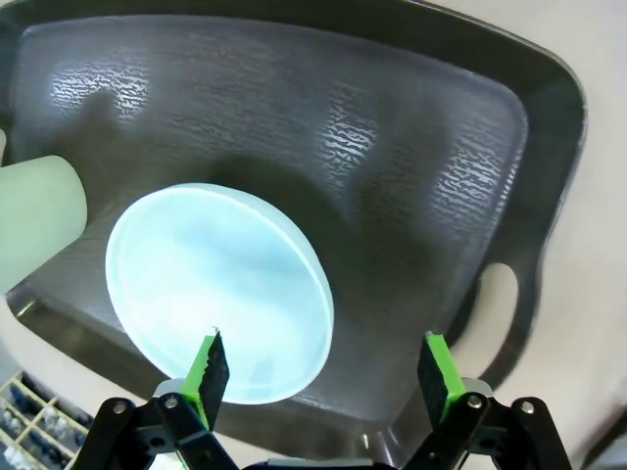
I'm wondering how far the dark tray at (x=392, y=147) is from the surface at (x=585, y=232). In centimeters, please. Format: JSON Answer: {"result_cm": 12.0}
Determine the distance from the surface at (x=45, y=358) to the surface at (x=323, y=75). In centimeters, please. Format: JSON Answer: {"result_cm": 42.8}
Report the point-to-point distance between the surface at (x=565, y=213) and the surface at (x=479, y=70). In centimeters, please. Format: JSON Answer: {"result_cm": 8.9}
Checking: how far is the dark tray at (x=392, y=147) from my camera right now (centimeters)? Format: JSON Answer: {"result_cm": 16.1}
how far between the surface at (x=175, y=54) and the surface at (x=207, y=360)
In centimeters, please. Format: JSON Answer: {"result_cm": 15.2}
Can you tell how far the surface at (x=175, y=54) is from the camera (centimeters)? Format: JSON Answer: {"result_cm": 16.0}
